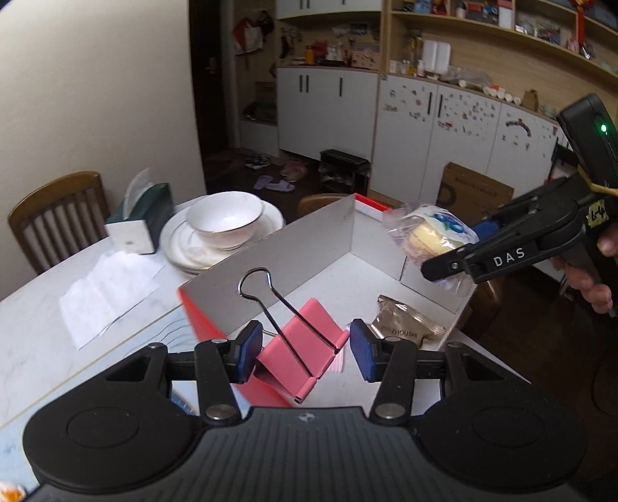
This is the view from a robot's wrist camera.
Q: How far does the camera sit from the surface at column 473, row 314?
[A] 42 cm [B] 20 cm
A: A
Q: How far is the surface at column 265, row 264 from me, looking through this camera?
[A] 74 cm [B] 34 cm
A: B
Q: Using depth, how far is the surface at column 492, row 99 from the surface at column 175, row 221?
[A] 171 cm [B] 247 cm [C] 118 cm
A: A
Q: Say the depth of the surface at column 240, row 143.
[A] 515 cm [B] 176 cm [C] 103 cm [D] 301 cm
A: D
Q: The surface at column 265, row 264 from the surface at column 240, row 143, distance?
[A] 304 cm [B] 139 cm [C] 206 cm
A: A
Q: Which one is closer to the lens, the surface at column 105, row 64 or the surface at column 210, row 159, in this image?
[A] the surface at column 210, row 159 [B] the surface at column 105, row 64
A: B
